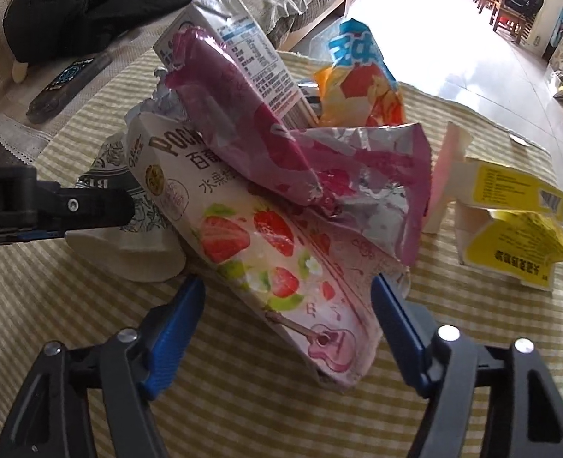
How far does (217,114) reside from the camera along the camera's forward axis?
11.0cm

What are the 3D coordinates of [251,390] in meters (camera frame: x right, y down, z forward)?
(-0.017, 0.087, 0.134)

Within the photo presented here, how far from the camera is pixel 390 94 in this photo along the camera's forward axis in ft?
0.475

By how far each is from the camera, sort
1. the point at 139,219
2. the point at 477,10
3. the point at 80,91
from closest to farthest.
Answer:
the point at 139,219 < the point at 80,91 < the point at 477,10

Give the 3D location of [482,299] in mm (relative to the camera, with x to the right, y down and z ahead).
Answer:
(133, 51, 151)

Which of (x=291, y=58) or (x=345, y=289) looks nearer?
(x=345, y=289)

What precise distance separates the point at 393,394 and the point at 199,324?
116 mm

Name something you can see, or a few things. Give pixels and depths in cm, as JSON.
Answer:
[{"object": "yellow box", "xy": [515, 227], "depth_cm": 12.8}, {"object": "strawberry-printed snack box", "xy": [271, 266], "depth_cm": 11.1}]

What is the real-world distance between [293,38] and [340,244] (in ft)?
3.145

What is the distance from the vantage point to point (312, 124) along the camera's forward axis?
0.547 feet

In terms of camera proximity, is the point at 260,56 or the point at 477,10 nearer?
the point at 260,56

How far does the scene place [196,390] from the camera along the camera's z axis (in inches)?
5.25

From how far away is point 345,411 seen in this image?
0.127m

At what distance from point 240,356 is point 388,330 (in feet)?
0.280

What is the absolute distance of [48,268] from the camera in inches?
6.41

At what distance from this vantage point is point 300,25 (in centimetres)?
79.0

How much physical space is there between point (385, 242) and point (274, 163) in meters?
0.070

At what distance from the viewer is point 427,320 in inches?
3.19
